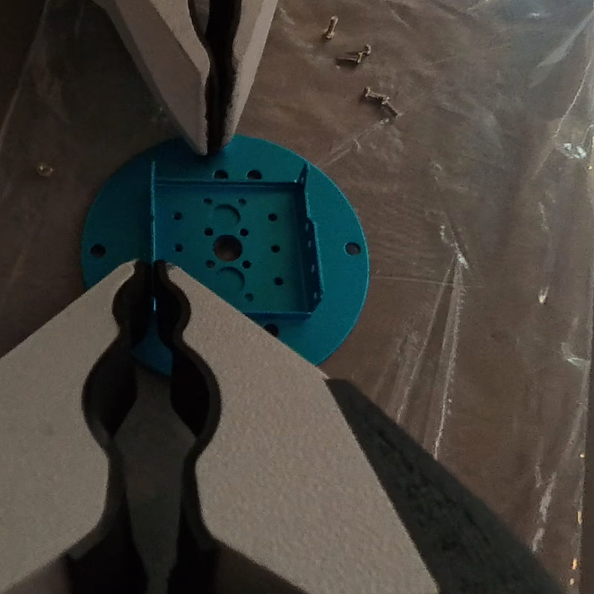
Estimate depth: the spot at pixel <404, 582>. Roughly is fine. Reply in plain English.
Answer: Its depth is about 68mm.
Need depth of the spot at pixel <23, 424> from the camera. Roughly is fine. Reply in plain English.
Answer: Its depth is about 79mm.
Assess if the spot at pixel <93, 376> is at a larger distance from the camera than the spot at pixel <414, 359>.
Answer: No.
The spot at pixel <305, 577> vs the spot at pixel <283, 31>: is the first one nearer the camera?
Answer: Yes.
